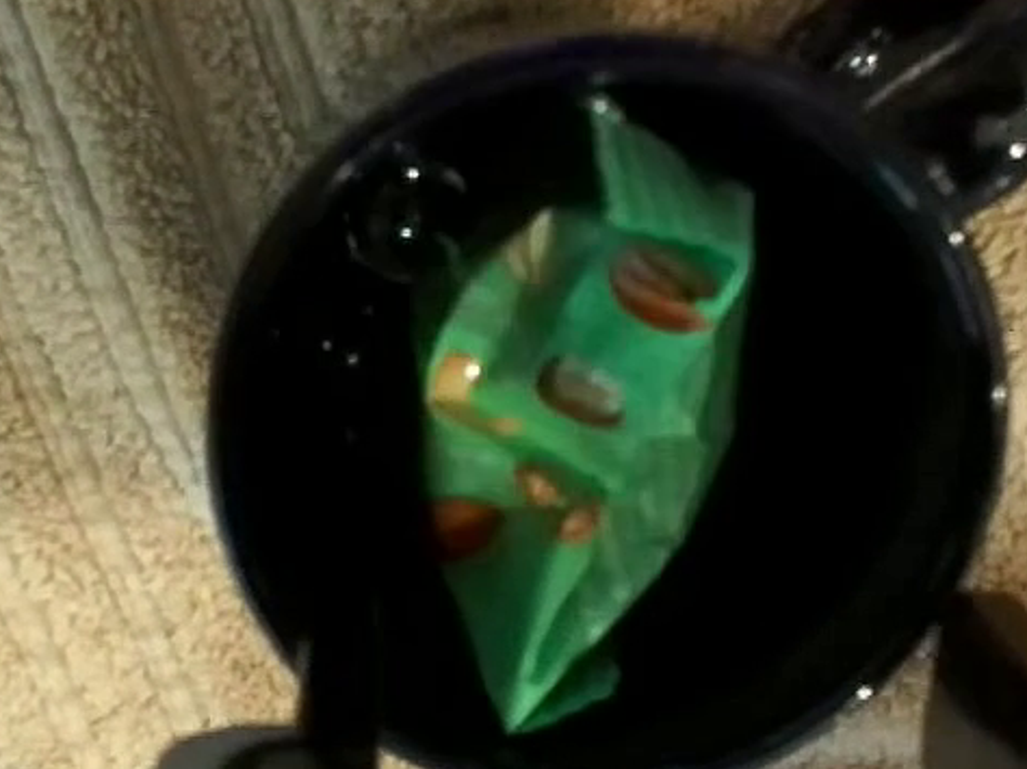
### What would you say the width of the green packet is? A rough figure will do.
0.04m

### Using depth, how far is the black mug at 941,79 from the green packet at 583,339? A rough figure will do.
0.05m

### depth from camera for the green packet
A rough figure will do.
0.17m

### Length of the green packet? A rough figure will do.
0.06m

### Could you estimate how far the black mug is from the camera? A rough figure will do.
0.17m

